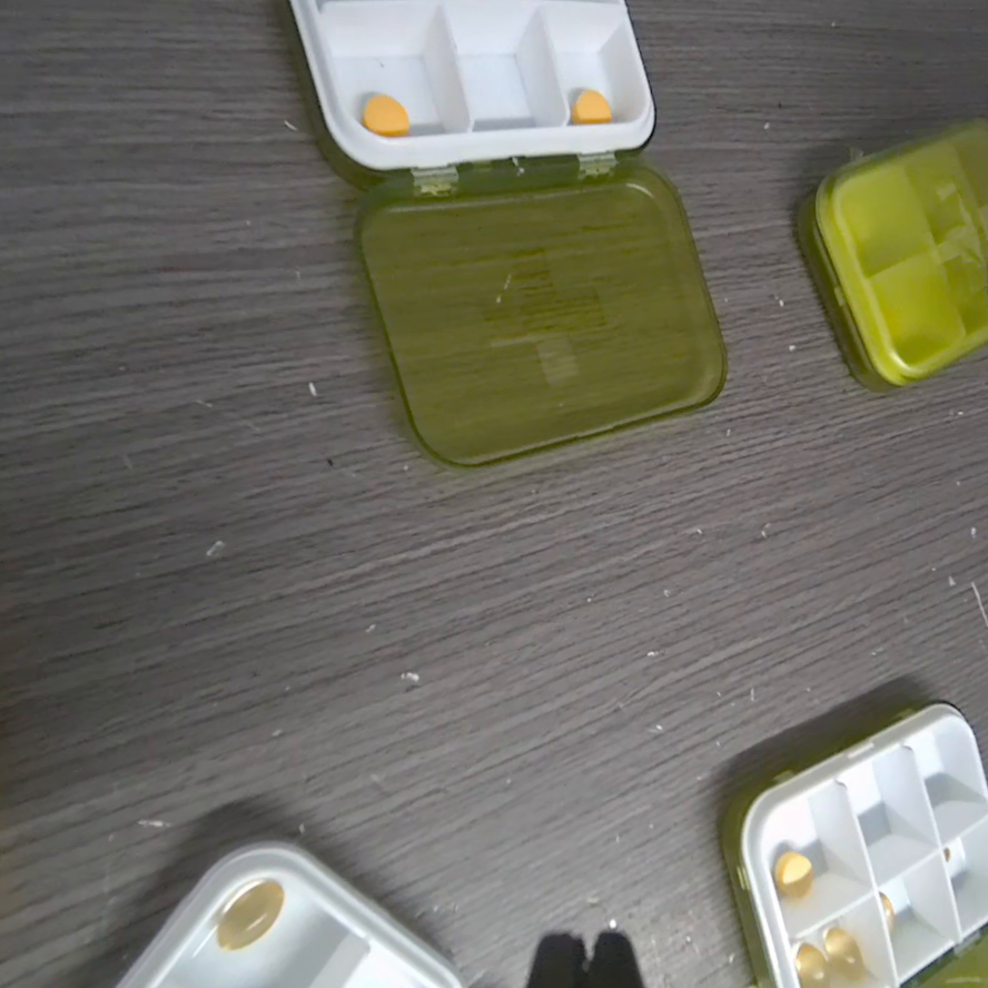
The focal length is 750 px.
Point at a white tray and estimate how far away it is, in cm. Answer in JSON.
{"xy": [887, 816], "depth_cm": 22.4}
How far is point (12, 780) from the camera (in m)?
0.151
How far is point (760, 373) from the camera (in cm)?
24.3
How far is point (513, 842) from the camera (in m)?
0.193
